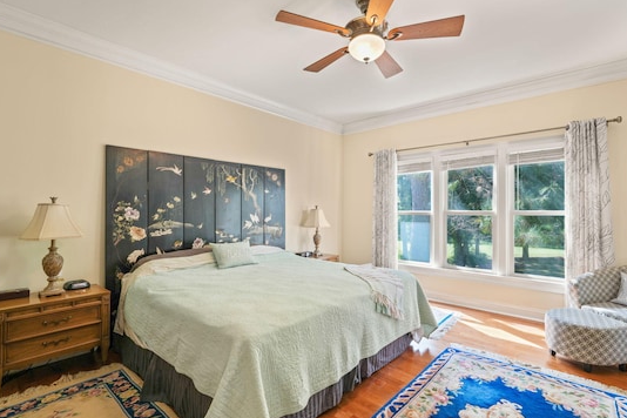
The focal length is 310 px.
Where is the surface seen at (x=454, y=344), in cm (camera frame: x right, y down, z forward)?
(139, 133, 300)

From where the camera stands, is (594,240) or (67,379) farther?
(594,240)

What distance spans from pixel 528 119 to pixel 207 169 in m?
3.90

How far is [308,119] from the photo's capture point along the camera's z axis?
193 inches

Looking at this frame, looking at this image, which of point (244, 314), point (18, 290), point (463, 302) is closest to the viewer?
point (244, 314)

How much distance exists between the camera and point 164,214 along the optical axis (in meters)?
3.28

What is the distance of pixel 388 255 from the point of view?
475cm

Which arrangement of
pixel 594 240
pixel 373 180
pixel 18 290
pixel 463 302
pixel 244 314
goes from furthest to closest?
1. pixel 373 180
2. pixel 463 302
3. pixel 594 240
4. pixel 18 290
5. pixel 244 314

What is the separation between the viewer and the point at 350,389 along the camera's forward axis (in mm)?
2220

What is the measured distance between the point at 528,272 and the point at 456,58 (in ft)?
8.97

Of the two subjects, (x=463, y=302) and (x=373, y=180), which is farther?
(x=373, y=180)

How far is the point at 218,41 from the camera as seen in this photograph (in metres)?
2.83

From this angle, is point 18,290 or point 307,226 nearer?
point 18,290

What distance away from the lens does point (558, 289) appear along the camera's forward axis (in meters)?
3.47

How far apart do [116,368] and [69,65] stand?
263 centimetres

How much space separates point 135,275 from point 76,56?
79.0 inches

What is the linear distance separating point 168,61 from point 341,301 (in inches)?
116

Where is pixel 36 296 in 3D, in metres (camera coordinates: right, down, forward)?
(-2.14, 0.68, 2.49)

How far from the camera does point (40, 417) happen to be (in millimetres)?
2012

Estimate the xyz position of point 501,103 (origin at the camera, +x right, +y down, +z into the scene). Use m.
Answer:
(2.42, -1.35, 3.87)

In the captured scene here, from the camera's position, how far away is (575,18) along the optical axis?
2.35 m

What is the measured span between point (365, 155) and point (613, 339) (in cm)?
377

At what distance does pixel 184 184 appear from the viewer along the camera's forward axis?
344 centimetres
